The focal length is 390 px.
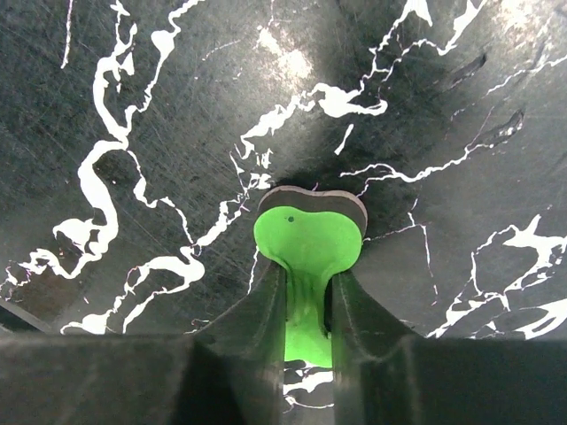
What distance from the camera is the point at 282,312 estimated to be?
0.346ft

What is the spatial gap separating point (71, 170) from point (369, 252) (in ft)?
0.397

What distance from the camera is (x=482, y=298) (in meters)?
0.143

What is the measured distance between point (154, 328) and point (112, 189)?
80mm

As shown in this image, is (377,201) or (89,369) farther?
(377,201)

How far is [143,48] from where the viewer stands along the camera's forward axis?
124 mm

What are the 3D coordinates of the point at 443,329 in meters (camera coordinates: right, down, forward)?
(0.067, 0.049, 0.156)

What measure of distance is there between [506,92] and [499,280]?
2.77 inches

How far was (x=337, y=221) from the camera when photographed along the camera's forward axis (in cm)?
11.9

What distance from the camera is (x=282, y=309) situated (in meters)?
0.106

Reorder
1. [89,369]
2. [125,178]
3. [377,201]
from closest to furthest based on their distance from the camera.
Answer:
[89,369]
[377,201]
[125,178]

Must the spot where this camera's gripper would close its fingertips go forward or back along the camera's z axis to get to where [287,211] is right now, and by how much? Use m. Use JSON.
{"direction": "back", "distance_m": 0.029}

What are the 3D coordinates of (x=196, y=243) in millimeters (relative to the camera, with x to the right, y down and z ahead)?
(-36, 13, 163)

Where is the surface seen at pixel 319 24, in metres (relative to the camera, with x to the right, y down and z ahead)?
(0.010, -0.053, 0.108)

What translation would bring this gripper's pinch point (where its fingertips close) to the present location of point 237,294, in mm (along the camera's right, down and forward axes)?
(-25, 17, 24)

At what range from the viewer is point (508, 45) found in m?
0.099

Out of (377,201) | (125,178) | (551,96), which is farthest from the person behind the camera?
(125,178)

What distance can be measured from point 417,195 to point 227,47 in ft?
0.253

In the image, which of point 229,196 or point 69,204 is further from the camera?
point 69,204

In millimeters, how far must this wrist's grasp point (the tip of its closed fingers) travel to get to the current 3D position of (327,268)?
26

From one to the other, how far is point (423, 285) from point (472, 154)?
0.185 ft

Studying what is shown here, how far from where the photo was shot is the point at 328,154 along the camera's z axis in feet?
0.419

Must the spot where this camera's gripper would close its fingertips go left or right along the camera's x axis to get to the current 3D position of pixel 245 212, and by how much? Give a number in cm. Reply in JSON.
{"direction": "left", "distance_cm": 1.9}

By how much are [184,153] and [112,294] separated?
93 mm

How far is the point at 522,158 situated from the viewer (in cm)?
11.3

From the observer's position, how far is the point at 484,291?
141 mm
